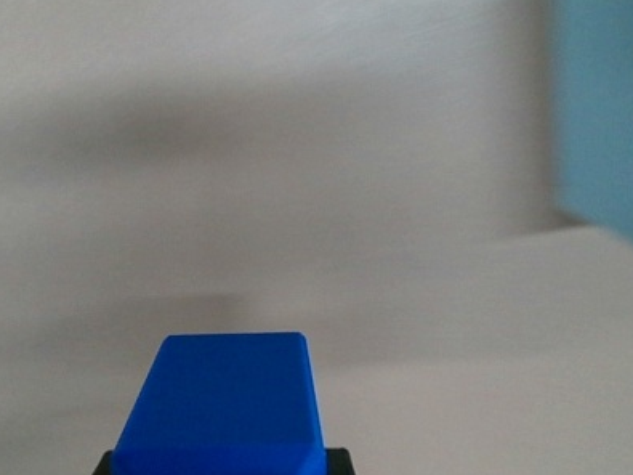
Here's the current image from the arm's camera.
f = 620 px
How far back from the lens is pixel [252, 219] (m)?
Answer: 0.255 m
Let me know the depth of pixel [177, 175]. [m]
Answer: 0.248 m
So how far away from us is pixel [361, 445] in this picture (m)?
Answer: 0.288 m
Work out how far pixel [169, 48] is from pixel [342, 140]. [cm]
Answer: 7.6 cm
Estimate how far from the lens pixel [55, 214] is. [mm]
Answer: 249 mm
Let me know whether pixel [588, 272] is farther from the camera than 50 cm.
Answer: No
